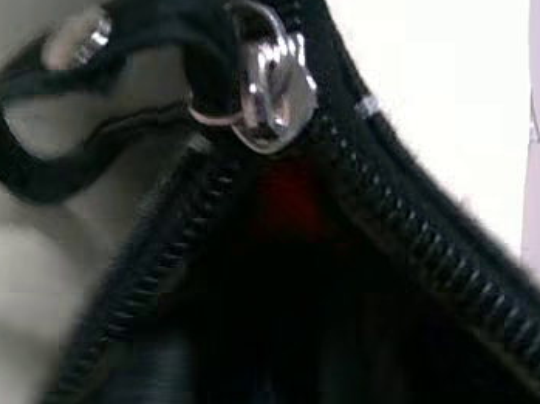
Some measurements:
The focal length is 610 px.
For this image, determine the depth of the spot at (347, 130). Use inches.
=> About 2.7 in.
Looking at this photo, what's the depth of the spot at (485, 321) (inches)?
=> About 2.5 in.
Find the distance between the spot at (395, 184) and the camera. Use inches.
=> About 2.7 in.
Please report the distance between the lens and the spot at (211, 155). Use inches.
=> About 2.7 in.
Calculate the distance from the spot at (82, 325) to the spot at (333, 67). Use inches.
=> About 1.6 in.
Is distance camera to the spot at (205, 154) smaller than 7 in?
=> Yep.
